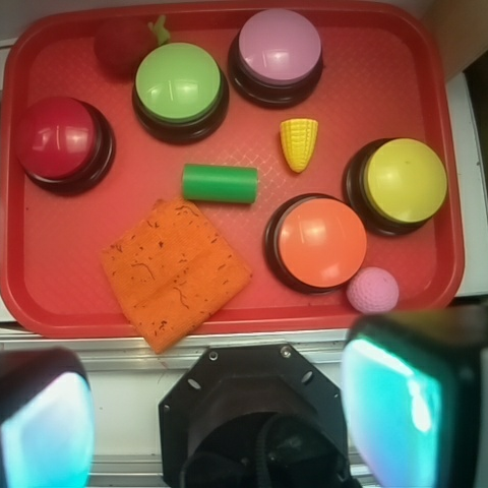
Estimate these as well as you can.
The yellow button at pixel column 404, row 180 won't move. To reach it, does the red tray at pixel column 65, row 285 go up or down in the image? Answer: Up
Is the width of the small yellow toy corn at pixel column 300, row 143 larger than 0.5 inches? Yes or no? Answer: Yes
If someone slid the orange button at pixel column 320, row 241 over to the small yellow toy corn at pixel column 300, row 143, would it travel up or down in the frame? Answer: Up
quick one: does the red tray at pixel column 65, row 285 move right or left to get to the orange button at pixel column 320, row 241? Answer: Right
From the viewpoint of the camera, is the yellow button at pixel column 404, row 180 to the right or left of the red tray at pixel column 65, row 285? Answer: Right
Which horizontal direction in the frame leads the small yellow toy corn at pixel column 300, row 143 to the yellow button at pixel column 404, row 180? Answer: Right
